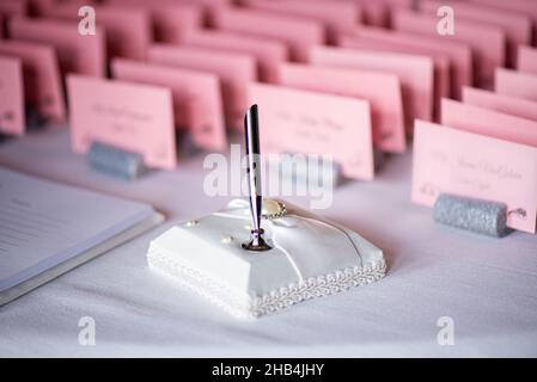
how big is the white lace trim lengthwise
(in cm) A rough figure will do. Answer in JSON. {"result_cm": 16}
What is the length of the white satin pen holder pillow at its widest or tallest, whichever is longer (cm)? A rough figure will do. Answer in JSON. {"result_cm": 17}
Say the depth of the white lace trim. (in cm) A rough figure will do. Answer in JSON. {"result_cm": 87}
